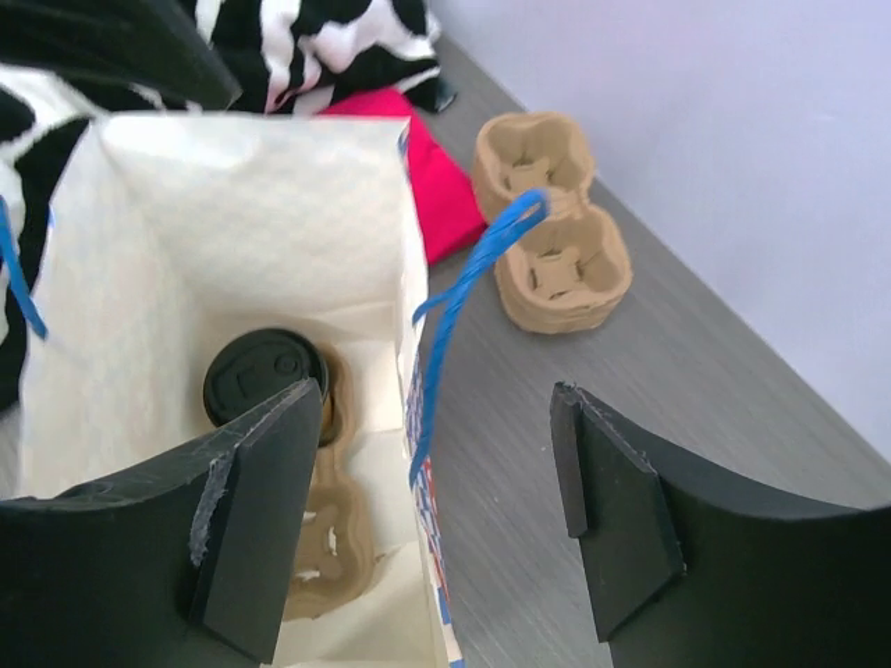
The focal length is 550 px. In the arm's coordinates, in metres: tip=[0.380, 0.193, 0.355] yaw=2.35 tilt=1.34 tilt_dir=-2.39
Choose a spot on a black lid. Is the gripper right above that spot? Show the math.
Black lid: at (265, 361)
Where the gripper would land: (393, 537)
Gap right in the image ≈ -0.100 m
Gap up in the image ≈ 0.105 m
Image right, in the arm's axes = (cos(yaw), sin(yaw)) = (cos(2.35), sin(2.35)) = (-0.703, 0.711)
Image up, in the arm's axes = (-sin(yaw), cos(yaw)) = (-0.711, -0.703)
Move = gap right × image right + gap up × image up = -0.100 × (-0.703, 0.711) + 0.105 × (-0.711, -0.703) = (-0.004, -0.145) m
Goal = tip + move = (0.380, 0.193) + (-0.004, -0.145) = (0.376, 0.048) m
Length of the move = √((-0.004)² + (-0.145)²) = 0.145 m
Lined up (within 0.02 m)? 0.145 ≥ 0.02, so no
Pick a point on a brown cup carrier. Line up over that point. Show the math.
Brown cup carrier: at (561, 279)
Where the gripper would land: (393, 537)
Gap right in the image ≈ 0.144 m
Gap up in the image ≈ 0.224 m
Image right, in the arm's axes = (cos(yaw), sin(yaw)) = (cos(2.35), sin(2.35)) = (-0.703, 0.711)
Image up, in the arm's axes = (-sin(yaw), cos(yaw)) = (-0.711, -0.703)
Move = gap right × image right + gap up × image up = 0.144 × (-0.703, 0.711) + 0.224 × (-0.711, -0.703) = (-0.260, -0.055) m
Goal = tip + move = (0.380, 0.193) + (-0.260, -0.055) = (0.120, 0.138) m
Length of the move = √((-0.260)² + (-0.055)²) = 0.266 m
Lined up to begin with (within 0.02 m)? 0.266 ≥ 0.02, so no
